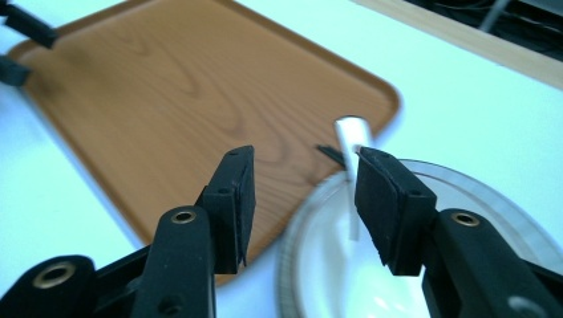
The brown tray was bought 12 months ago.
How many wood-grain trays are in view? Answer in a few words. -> Just one
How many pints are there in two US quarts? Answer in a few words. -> Four pints
In three-dimensional space, how far apart are the white spoon-like utensil at pixel (351, 142) and point (100, 45)? -> Around 34.9 centimeters
Please report how much more distance separates the camera from point (331, 127) than from point (114, 215). -> Around 4.9 centimeters
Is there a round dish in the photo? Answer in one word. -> Yes
Compute the depth of the white spoon-like utensil at pixel (351, 142) in camera coordinates. -> Around 16.1 centimeters
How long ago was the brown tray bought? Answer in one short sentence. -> The brown tray was bought 12 months ago.
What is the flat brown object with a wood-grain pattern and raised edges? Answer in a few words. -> A serving tray
